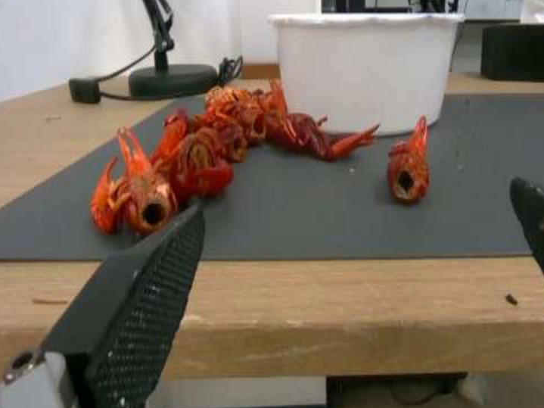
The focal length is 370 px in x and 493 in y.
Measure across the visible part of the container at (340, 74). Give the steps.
Physical size: about 17.9 cm
Edges: (281, 74), (448, 74)
Apparent size = 448 - 281 = 167 px
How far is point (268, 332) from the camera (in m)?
0.162
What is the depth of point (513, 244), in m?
0.208
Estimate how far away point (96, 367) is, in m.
0.066
